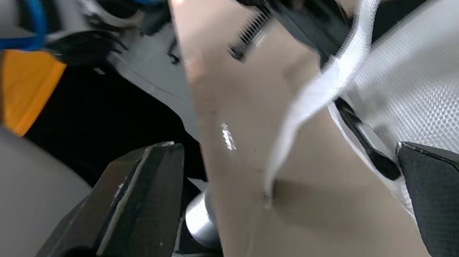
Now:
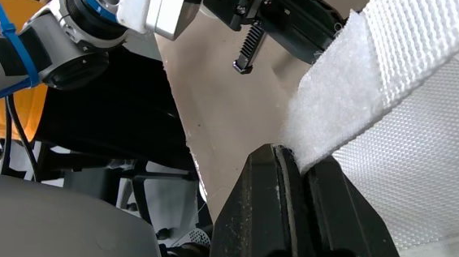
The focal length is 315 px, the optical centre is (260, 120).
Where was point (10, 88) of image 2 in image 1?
[10, 41]
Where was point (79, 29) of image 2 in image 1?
[94, 1]
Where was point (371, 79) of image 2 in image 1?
moved
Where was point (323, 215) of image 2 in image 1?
on the gripper
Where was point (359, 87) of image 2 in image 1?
moved
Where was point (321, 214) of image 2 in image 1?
on the gripper
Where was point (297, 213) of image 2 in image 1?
on the gripper
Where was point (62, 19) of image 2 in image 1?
out of view
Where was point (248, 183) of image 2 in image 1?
on the gripper
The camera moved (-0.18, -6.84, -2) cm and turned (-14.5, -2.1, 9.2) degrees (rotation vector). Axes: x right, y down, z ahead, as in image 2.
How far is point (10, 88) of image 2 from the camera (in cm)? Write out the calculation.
In image 1: (10, 41)
Lens distortion: too large to triangulate
Depth ≈ 26.5 cm
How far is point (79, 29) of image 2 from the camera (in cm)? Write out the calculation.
In image 1: (94, 1)
Lens distortion: small
Corrected for the turn = (94, 1) rotated by (14.5, 2.1, -9.2) degrees = (63, -65)
Shift in y = -65 − 29 = -94 px
Pixels from centre = -65 − 120 = -185 px
Depth = (focal length × move down − pixels from centre × move ahead) ÷ shift = (315 × (-6.84) − (-185) × (-2)) ÷ (-94) = (-2154.6 − 370) ÷ (-94) = -2524.6 ÷ (-94) = 26.9 cm
